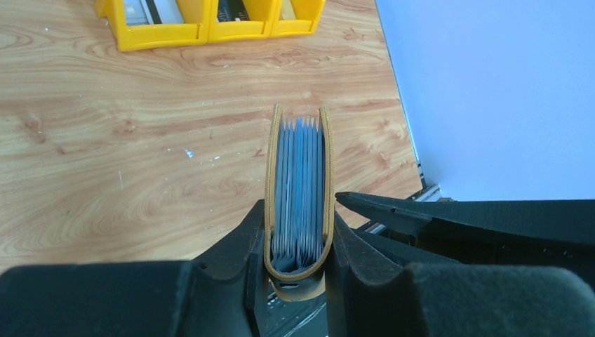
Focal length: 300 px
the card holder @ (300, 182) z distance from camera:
0.112 m.
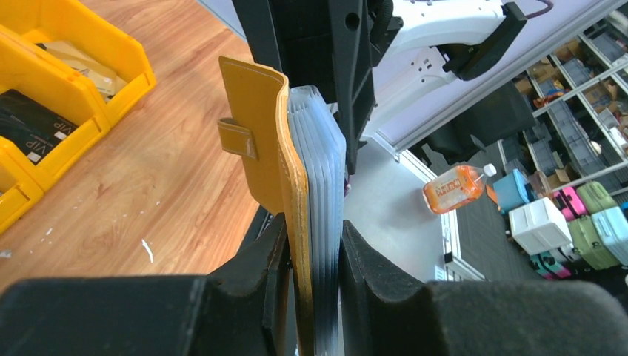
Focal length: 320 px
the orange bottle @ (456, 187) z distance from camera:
0.877 m.
